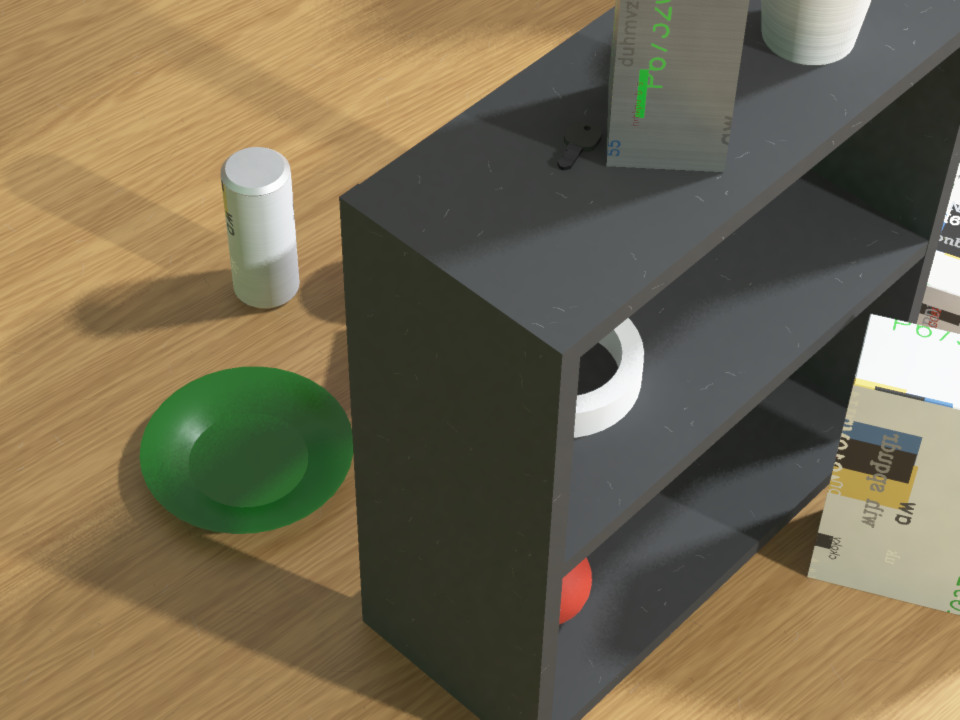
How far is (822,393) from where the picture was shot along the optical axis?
1532mm

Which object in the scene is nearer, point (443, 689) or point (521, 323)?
point (521, 323)

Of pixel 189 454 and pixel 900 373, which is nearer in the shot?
pixel 900 373

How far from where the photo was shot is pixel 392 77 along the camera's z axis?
178.6cm

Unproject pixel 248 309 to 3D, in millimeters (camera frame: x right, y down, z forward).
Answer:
(-185, -40, 1601)

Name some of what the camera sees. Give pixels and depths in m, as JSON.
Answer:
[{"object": "can", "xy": [260, 226], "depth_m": 1.526}]

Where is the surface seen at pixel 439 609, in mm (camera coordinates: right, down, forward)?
(-26, 163, 1304)

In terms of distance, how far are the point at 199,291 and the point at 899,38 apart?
25.69 inches

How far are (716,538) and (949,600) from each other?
169 millimetres

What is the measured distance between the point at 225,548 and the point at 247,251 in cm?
24.3

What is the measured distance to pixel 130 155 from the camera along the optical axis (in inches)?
67.55

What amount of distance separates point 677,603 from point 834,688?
0.401ft

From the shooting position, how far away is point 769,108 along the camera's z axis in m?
1.15

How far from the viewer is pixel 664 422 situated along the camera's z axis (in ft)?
4.11

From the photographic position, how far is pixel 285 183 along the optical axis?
1.51 m

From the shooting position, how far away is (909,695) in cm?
137.5

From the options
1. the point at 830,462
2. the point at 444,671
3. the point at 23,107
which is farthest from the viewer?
the point at 23,107

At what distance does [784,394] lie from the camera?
153.1 centimetres
